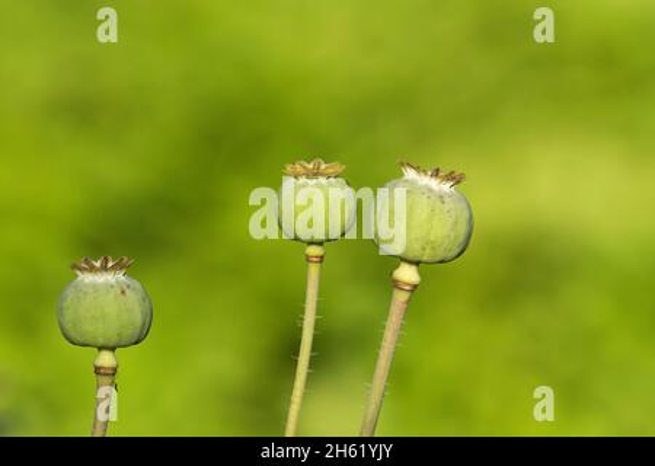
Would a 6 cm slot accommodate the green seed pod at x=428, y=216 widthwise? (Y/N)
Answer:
Y.
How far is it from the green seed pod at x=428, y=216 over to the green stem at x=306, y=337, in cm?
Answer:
7.3
